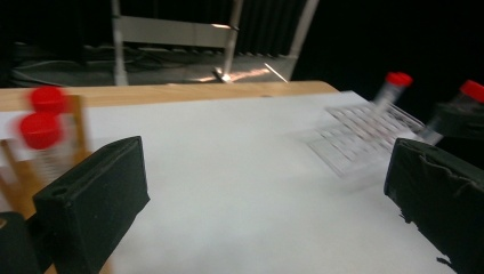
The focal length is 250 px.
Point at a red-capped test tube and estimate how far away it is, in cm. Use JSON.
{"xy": [398, 80], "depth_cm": 37.0}
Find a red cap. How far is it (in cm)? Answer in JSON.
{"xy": [39, 127], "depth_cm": 12.7}
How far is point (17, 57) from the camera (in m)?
1.55
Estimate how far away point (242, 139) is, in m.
0.38
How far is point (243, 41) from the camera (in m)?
2.36
